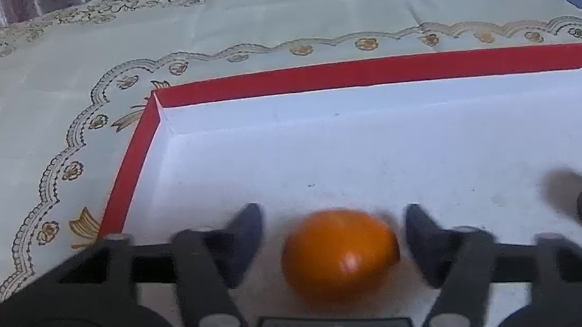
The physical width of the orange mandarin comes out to 4.3 centimetres.
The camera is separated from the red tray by 23.1 centimetres.
